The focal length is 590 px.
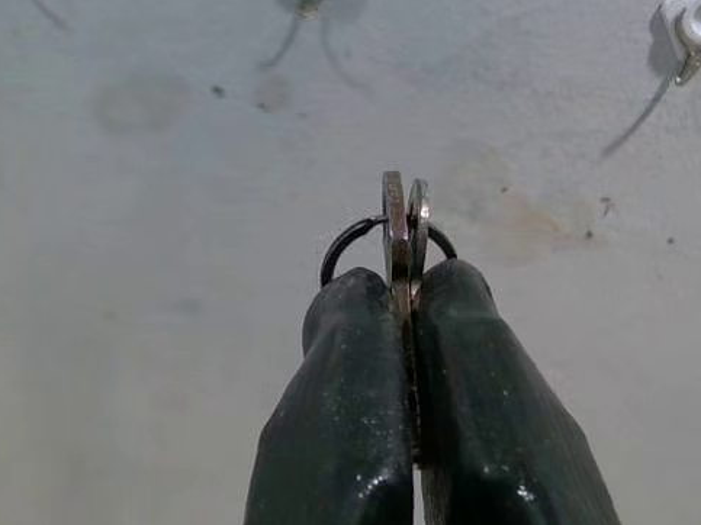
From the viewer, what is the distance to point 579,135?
34.5cm

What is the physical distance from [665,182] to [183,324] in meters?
0.345

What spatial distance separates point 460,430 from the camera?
62 mm

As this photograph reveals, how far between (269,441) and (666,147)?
34.7 cm

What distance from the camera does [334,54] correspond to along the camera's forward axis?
34.9 cm

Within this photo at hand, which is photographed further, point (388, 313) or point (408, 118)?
point (408, 118)

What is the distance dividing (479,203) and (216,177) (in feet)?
0.570

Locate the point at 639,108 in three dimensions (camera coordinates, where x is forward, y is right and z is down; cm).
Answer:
(33.2, 16.6, -8.9)

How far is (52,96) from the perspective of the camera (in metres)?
0.392

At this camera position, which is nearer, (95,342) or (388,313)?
(388,313)

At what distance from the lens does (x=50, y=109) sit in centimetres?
39.6

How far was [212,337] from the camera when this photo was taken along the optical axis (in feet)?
1.468

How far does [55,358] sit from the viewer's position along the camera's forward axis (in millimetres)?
488

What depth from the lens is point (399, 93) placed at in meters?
0.352

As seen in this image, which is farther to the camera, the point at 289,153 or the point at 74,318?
the point at 74,318

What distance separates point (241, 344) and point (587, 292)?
0.250 m

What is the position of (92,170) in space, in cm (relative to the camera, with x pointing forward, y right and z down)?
(40.8, -17.8, -6.4)

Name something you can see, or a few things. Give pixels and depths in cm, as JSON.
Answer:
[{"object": "keys", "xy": [405, 225], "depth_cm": 10.0}]
